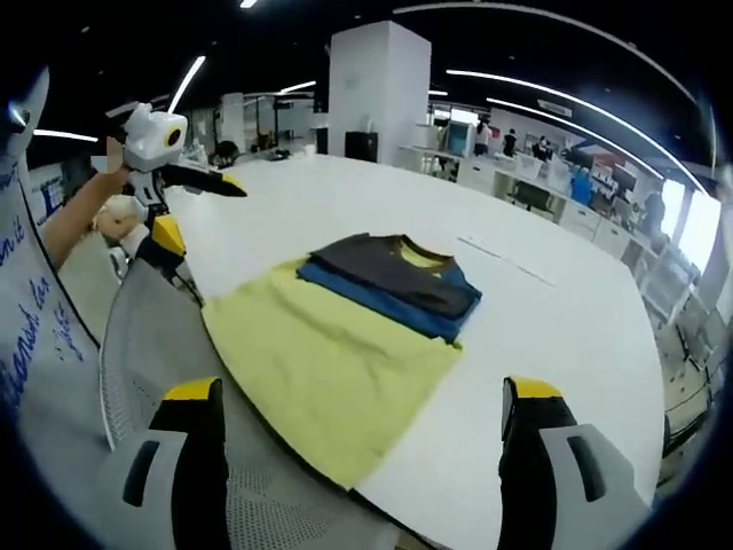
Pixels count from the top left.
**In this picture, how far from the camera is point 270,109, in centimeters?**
It's about 514.3 centimeters away.

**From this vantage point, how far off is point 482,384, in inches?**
Around 10.8 inches.

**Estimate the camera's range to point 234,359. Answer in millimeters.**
287 millimeters or so.

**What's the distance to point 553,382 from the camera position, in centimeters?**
About 25.8 centimeters.

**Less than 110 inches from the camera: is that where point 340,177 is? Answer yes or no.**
yes

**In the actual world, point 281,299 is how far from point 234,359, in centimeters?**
Straight line: 13.3 centimeters.

